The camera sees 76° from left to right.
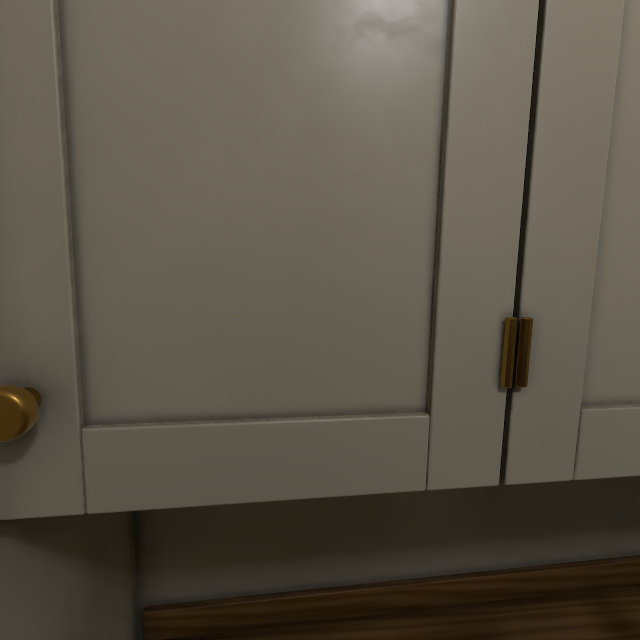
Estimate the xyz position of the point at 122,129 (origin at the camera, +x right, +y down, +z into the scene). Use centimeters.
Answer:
(-11.6, -11.2, 23.9)

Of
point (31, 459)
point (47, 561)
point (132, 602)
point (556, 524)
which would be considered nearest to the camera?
point (31, 459)

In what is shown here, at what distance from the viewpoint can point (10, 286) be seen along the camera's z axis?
0.772 ft

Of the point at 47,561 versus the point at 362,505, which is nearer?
the point at 47,561

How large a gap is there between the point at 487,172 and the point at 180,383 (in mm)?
245

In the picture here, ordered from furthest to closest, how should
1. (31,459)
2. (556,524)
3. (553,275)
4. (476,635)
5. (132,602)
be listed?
(556,524) → (476,635) → (132,602) → (553,275) → (31,459)

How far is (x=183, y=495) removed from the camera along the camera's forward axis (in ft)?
0.878

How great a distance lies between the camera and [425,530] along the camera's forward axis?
669mm

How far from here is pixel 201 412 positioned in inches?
10.59

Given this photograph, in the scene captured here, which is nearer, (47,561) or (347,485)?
(347,485)

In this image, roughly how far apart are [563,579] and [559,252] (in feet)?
2.308

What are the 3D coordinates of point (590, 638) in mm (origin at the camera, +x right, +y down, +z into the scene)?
(418, 492, 627)

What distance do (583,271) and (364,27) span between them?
0.725ft

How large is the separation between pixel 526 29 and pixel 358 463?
307 millimetres

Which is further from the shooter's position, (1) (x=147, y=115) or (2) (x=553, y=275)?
(2) (x=553, y=275)

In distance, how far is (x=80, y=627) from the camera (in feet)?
1.360

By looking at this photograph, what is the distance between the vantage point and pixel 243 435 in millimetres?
268

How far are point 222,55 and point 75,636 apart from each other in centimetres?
53.2

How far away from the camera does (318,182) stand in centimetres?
26.1

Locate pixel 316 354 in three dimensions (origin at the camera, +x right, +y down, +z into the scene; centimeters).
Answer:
(-0.2, 2.3, 27.6)

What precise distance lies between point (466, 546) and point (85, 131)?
0.769 metres

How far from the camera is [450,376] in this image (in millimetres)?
285

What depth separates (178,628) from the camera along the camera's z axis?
2.004 feet
